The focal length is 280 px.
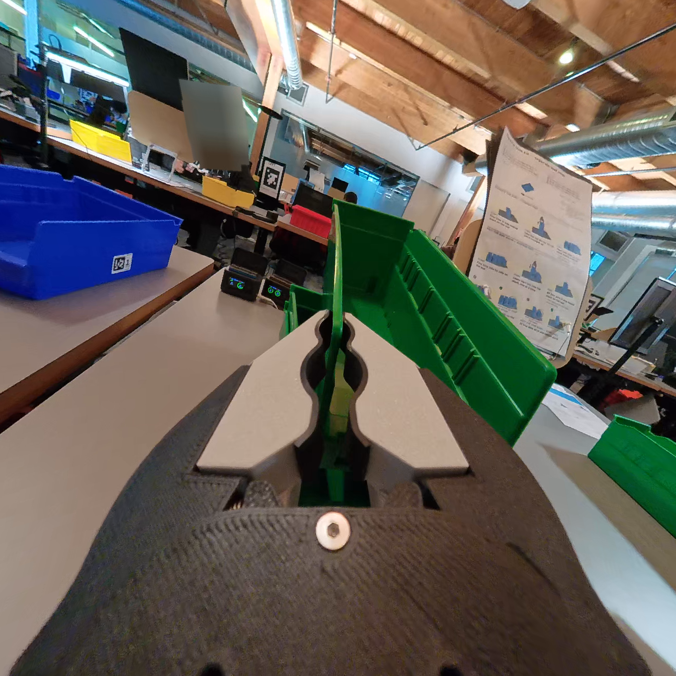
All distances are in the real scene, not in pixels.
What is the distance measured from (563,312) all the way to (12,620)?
824 mm

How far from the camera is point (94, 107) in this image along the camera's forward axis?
6.865 feet

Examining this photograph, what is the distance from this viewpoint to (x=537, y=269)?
0.59 m

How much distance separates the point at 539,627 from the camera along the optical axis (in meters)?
0.04

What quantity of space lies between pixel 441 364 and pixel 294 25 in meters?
5.39

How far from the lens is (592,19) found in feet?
8.02

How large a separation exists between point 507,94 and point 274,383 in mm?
6313

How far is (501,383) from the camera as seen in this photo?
16.1 cm

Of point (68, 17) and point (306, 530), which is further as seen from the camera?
point (68, 17)

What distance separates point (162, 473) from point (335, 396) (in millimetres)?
149

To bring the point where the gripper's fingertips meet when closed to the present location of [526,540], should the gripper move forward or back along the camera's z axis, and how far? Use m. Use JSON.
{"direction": "back", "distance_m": 0.100}

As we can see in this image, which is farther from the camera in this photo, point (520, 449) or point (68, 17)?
point (68, 17)

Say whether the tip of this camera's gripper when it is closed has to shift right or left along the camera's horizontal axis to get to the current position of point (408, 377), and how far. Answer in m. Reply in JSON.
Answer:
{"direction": "right", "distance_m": 0.022}

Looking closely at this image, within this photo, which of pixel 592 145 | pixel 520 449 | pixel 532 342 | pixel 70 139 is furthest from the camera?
pixel 592 145

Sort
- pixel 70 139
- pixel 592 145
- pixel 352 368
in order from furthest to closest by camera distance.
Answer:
1. pixel 592 145
2. pixel 70 139
3. pixel 352 368

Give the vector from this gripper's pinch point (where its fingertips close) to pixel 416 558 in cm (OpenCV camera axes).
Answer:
(1.3, 5.1, -10.6)

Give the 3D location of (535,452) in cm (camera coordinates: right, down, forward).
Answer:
(35.8, 20.8, 51.4)

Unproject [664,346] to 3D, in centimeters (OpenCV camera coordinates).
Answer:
(360.2, 9.1, 312.5)

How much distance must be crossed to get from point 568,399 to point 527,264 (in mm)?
567

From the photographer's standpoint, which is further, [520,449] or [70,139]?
[70,139]

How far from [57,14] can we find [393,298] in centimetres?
879.5

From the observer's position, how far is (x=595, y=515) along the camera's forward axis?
42.0 centimetres

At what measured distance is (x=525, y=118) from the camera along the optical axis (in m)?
4.77

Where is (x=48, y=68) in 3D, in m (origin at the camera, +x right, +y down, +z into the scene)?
(-1.348, -1.255, 1.321)

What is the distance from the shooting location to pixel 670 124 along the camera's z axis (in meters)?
2.40

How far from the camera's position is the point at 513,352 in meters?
0.16

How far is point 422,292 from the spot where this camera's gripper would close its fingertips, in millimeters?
148
